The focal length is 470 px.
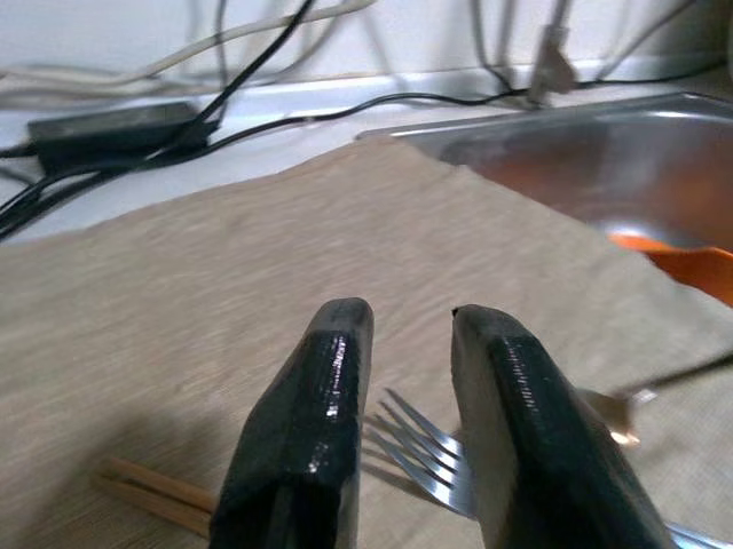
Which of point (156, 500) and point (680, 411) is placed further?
point (680, 411)

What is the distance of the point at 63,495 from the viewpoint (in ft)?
0.539

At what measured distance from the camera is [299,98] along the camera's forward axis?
1.536 feet

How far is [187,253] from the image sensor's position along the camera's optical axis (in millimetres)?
283

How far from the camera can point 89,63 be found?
37.4cm

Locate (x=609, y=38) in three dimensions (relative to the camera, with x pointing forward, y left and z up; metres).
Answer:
(0.631, -0.332, 0.335)

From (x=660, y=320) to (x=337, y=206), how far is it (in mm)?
214

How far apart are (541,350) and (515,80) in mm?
581

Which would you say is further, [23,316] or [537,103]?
[537,103]

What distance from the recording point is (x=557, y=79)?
0.505 m

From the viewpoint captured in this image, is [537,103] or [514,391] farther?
[537,103]

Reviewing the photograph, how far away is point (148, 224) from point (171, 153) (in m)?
0.109

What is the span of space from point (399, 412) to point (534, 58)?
48.1 centimetres

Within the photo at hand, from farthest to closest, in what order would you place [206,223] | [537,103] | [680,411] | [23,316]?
[537,103] > [206,223] > [23,316] > [680,411]

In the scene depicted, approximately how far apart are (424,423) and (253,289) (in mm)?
125

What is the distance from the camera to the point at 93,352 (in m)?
0.217

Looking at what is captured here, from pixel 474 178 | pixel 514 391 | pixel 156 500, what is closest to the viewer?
pixel 514 391

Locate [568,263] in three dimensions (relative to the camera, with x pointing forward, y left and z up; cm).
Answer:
(28.2, -12.2, 1.0)

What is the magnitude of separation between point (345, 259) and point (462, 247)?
7.5 centimetres

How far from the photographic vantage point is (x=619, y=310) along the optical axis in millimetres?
250

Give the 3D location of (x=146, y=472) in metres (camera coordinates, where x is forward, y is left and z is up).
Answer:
(0.168, 0.082, -0.071)

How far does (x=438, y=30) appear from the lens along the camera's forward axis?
0.511 m

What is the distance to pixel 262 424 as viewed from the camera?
6.4 cm
